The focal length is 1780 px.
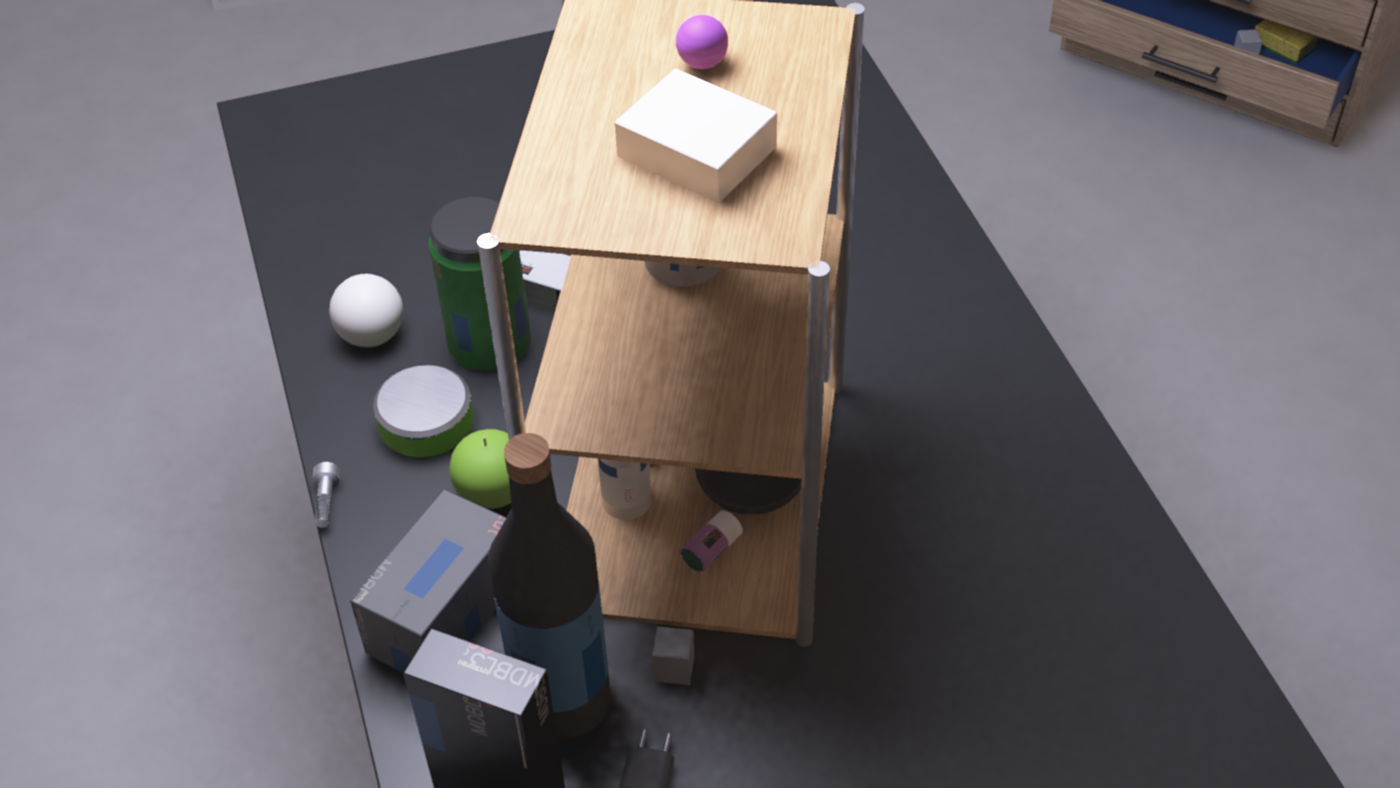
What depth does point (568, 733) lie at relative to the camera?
4.470 feet

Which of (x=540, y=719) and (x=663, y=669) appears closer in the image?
(x=540, y=719)

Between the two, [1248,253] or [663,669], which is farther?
[1248,253]

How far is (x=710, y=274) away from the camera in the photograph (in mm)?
1390

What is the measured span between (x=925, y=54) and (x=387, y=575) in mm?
2056

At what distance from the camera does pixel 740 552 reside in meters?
1.476

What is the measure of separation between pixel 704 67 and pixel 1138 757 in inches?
24.04

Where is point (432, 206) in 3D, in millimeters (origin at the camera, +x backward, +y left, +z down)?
(-1778, 268, -188)

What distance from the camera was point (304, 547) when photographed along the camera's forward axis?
8.125ft

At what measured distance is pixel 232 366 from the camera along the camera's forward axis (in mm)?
2710

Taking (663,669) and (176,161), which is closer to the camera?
(663,669)

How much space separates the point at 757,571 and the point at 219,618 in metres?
1.178

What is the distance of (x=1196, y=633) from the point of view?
1.420 m

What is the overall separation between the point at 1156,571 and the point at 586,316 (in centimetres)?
51.4

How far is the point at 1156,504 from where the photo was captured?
1508 millimetres

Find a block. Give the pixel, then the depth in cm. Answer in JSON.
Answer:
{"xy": [673, 655], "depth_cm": 137.1}

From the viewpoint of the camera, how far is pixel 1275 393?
2629 millimetres

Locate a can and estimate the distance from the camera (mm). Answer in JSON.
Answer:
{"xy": [423, 411], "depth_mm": 1549}

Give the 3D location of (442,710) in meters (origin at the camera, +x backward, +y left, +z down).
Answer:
(-1.225, 0.177, 0.218)
